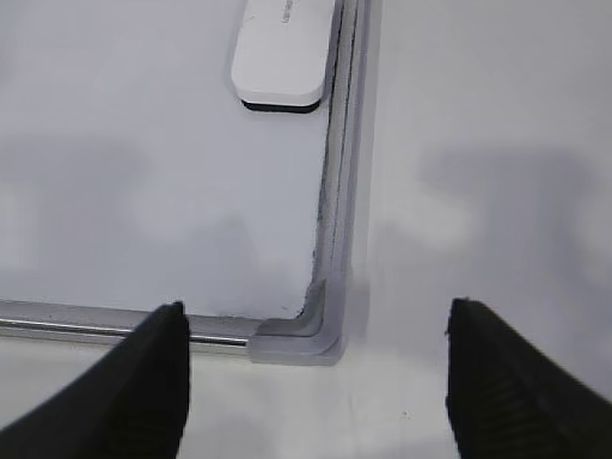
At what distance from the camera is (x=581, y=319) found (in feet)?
1.026

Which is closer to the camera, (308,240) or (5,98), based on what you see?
(308,240)

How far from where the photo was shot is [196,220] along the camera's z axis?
350 millimetres

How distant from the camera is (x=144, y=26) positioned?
1.444ft

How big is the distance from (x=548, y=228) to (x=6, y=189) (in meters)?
0.329

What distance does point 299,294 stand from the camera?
31.9cm

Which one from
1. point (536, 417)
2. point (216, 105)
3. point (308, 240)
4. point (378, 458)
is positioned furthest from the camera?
point (216, 105)

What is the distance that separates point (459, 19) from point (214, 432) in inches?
13.12

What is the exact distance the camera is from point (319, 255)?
1.073 ft

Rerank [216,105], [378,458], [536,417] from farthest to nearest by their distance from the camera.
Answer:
[216,105]
[378,458]
[536,417]

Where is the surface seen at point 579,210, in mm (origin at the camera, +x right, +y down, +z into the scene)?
(162, -11, 346)

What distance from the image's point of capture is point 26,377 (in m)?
0.312

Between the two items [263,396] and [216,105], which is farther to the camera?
[216,105]

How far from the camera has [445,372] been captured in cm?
30.2

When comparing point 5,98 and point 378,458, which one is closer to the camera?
point 378,458

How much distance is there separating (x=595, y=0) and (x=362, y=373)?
13.32 inches

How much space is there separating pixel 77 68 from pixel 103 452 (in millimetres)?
397

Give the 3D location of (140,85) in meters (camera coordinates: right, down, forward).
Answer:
(-0.115, -0.100, 0.410)

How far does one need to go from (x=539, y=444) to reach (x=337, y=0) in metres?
0.385

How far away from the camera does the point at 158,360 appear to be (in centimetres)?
9.9

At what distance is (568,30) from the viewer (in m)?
0.423

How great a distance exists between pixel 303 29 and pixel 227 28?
77 mm

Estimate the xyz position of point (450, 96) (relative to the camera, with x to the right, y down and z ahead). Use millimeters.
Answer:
(98, -91, 397)
